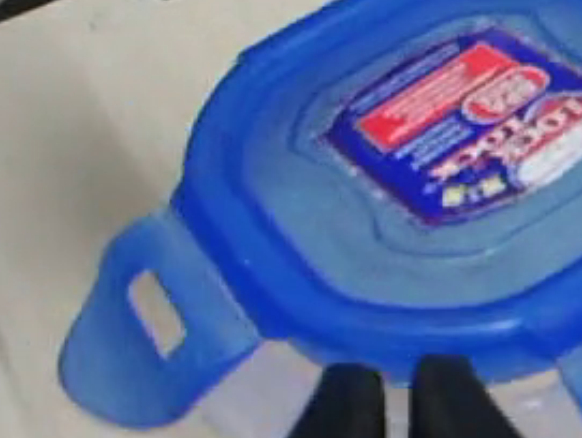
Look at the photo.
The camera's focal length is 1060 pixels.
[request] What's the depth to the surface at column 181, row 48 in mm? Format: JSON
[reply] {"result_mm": 505}
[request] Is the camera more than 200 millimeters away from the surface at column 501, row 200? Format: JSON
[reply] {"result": false}
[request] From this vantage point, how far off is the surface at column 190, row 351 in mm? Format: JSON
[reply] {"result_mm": 122}
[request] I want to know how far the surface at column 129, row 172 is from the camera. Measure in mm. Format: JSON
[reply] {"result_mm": 446}
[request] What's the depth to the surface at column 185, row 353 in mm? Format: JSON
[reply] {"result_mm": 122}
